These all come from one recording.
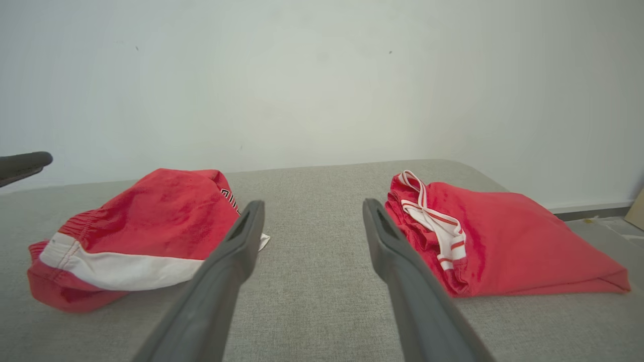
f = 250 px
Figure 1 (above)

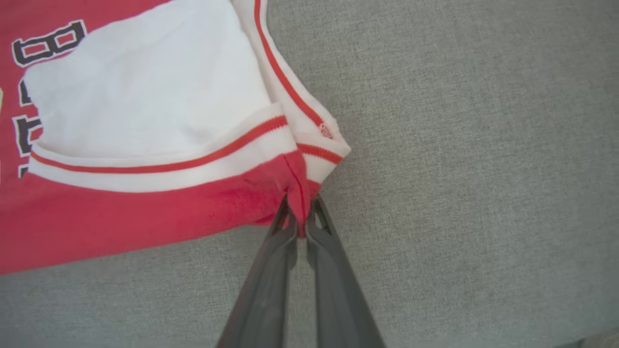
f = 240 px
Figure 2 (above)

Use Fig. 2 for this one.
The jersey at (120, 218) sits 0.144 metres from the camera.
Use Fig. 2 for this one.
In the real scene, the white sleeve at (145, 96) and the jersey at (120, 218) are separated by 0.078 metres, point to point.
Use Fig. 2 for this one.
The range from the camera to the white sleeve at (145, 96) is 0.146 metres.
